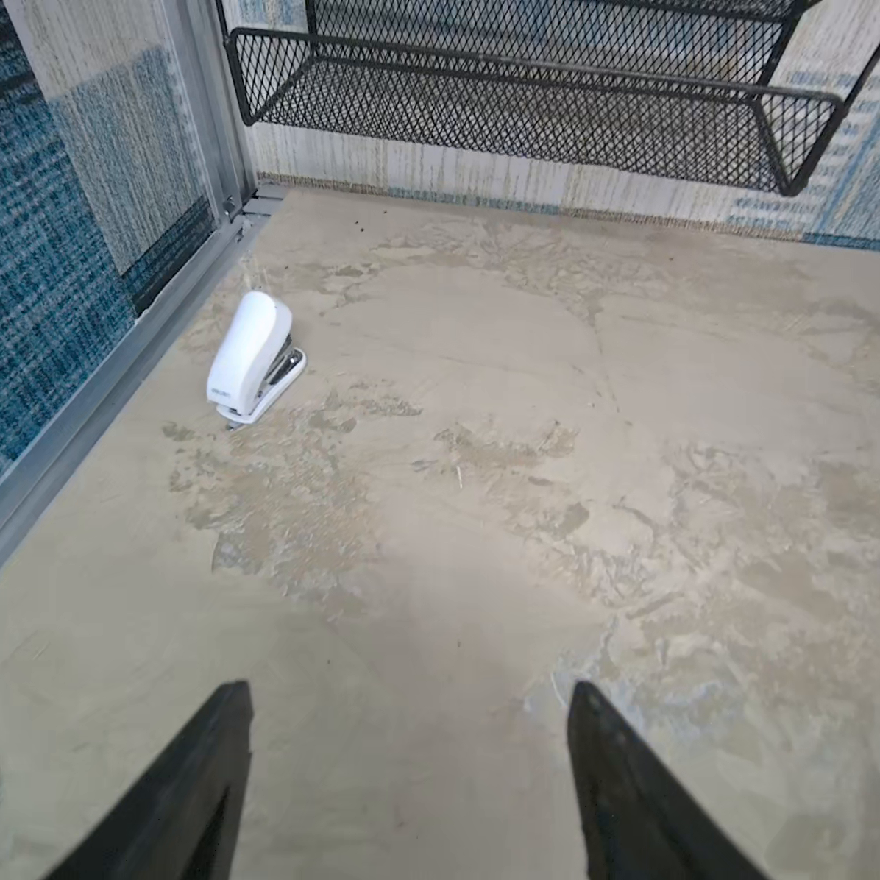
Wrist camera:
Sideways distance, fingertips to the rack @ column 621, row 84, in cm? Digits only. Use signs: + is left.
-14.4
After going 61 centimetres forward, am I still short of the rack @ column 621, row 84?
No.
Should the gripper go up or down in the onboard camera view so it's aimed squarely at the rack @ column 621, row 84?
up
